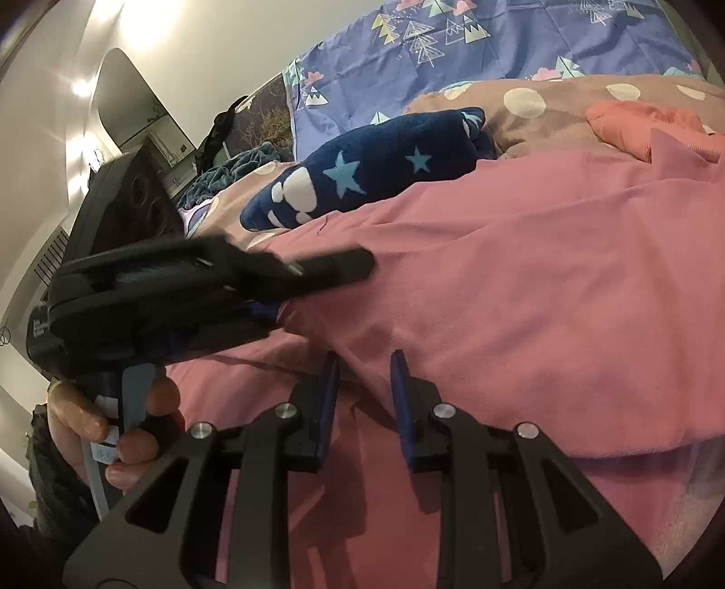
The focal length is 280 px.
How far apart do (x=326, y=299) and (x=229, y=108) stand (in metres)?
1.376

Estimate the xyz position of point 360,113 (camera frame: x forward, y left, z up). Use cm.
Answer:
(77.9, 0.9, 56.3)

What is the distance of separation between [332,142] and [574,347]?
0.339 m

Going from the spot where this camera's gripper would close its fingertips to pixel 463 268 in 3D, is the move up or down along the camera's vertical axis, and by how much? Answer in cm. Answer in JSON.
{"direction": "up", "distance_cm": 4.5}

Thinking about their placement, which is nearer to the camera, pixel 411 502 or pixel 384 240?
pixel 411 502

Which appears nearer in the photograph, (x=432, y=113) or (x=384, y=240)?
(x=384, y=240)

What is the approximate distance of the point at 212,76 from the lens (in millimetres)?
1033

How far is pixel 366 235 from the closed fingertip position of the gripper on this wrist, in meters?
0.093

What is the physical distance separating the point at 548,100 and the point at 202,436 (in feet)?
1.693

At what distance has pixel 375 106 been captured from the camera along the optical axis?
746 mm

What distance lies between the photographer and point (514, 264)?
11.5 centimetres

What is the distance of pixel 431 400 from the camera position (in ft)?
0.281

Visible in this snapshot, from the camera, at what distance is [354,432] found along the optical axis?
0.361 ft

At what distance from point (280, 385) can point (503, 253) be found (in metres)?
0.139

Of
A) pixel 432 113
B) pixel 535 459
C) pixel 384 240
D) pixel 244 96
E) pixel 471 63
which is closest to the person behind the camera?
pixel 535 459

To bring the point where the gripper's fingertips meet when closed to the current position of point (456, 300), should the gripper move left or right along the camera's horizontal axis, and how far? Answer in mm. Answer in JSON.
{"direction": "right", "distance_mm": 40}

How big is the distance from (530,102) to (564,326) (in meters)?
0.399

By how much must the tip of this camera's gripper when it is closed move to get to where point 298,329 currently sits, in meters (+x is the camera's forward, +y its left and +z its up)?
(0.011, 0.034, 0.014)

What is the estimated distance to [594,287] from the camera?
86 mm

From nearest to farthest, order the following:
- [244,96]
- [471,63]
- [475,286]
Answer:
[475,286]
[471,63]
[244,96]

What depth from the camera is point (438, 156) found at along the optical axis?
0.782 feet

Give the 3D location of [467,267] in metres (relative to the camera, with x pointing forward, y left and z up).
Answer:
(0.125, -0.049, 0.009)

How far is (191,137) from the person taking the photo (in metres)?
1.413

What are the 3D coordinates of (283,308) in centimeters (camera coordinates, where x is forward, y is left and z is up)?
(13.5, 4.0, -1.1)

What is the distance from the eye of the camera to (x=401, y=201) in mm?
220

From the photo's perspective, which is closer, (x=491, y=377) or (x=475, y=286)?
(x=491, y=377)

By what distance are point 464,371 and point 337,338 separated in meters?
0.060
